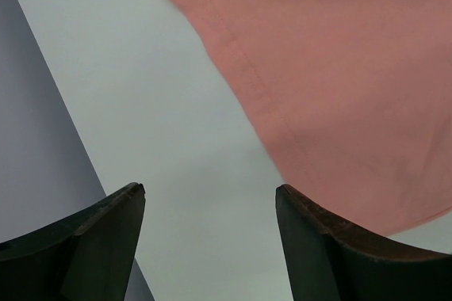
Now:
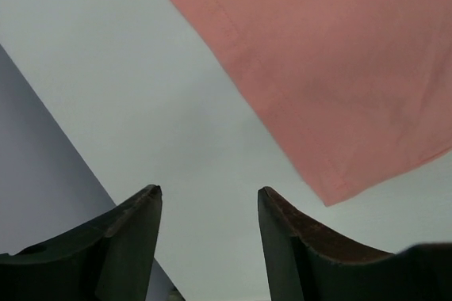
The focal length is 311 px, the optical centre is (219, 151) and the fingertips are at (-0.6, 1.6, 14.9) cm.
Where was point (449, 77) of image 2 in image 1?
[448, 142]
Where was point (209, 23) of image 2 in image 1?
[240, 77]
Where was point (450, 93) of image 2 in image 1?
[450, 156]
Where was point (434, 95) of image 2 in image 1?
[436, 157]
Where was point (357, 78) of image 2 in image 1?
[364, 135]
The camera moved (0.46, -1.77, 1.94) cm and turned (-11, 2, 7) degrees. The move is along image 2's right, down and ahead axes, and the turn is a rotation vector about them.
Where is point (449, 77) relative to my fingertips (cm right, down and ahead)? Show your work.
Same point in image 1: (448, 142)
Lens distortion: small
With the camera's turn undone = (448, 142) rotated by (11, -2, -7) degrees = (432, 54)
Disparity in y = 54 − 77 = -23 px
Pixels from centre = 54 − 151 = -97 px
Depth = (focal length × move down − pixels from centre × move ahead) / disparity = (311 × (-1.77) − (-97) × 1.94) / (-23) = (-550.47 − (-188.18)) / (-23) = -362.29 / (-23) = 15.8 cm
Right of the camera ≈ 11.9 cm
Down from the camera ≈ -3.8 cm
Offset = (right, down, depth) − fingertips = (11.9, -3.8, 15.8) − (-0.6, 1.6, 14.9) = (12.5, -5.4, 0.9) cm
Between the fingers? no
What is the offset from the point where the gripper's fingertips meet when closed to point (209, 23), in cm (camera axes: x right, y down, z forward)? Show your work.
Same point in image 1: (240, 77)
Lens distortion: small
With the camera's turn undone = (240, 77) rotated by (11, -2, -7) degrees = (217, 9)
Disparity in y = 9 − 23 = -14 px
Pixels from centre = 9 − 151 = -142 px
Depth = (focal length × move down − pixels from centre × move ahead) / disparity = (311 × (-1.77) − (-142) × 1.94) / (-14) = (-550.47 − (-275.48)) / (-14) = -274.99 / (-14) = 19.6 cm
Right of the camera = (x − centre x) × depth / focal length = (209 − 219) × 19.6 / 311 = -0.6 cm
Down from the camera = (y − centre y) × depth / focal length = (23 − 151) × 19.6 / 311 = -8.1 cm
Offset = (right, down, depth) − fingertips = (-0.6, -8.1, 19.6) − (-0.6, 1.6, 14.9) = (0.0, -9.7, 4.7) cm
Between the fingers? no
